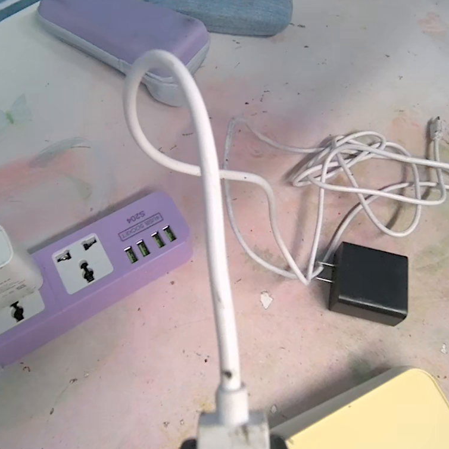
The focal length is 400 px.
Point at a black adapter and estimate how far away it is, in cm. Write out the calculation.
Location: (367, 281)
Edges: (357, 317), (373, 248)
Span in the image = sqrt((373 - 357)^2 + (317 - 248)^2) = 71 px
True span ≈ 4.9 cm
Distance = focal length * true span / span in the image = 400 * 4.9 / 71 = 27.6 cm
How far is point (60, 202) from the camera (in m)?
0.332
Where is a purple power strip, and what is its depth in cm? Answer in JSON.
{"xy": [106, 265], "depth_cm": 27.8}
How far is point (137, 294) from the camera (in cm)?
30.1
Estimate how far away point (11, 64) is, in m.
0.396
